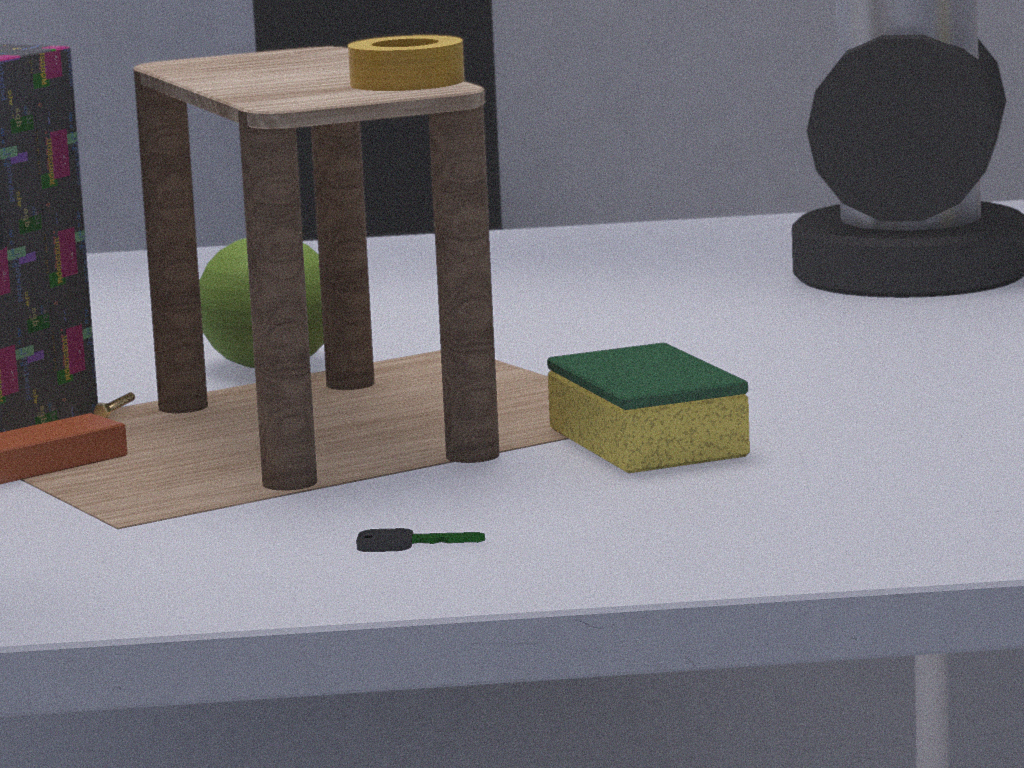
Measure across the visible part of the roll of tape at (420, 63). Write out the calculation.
True size ≈ 5.3 cm
Edge pixels: (349, 63), (463, 63)
Apparent size = 463 − 349 = 114 px
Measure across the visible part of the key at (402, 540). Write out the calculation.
True size ≈ 5.5 cm
Edge pixels: (356, 540), (484, 540)
Apparent size = 484 − 356 = 128 px
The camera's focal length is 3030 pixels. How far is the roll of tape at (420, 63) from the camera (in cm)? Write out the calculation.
Distance = focal length × true size ÷ apparent size = 3030 × 5.3 ÷ 114 = 140.9 cm
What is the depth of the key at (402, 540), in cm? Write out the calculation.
Distance = focal length × true size ÷ apparent size = 3030 × 5.5 ÷ 128 = 130.2 cm
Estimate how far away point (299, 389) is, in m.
1.40
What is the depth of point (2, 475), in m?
1.44
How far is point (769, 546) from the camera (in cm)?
128.5
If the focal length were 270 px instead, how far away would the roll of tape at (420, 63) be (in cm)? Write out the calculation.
Distance = focal length × true size ÷ apparent size = 270 × 5.3 ÷ 114 = 12.6 cm
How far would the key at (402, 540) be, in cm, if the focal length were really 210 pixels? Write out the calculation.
Distance = focal length × true size ÷ apparent size = 210 × 5.5 ÷ 128 = 9.0 cm
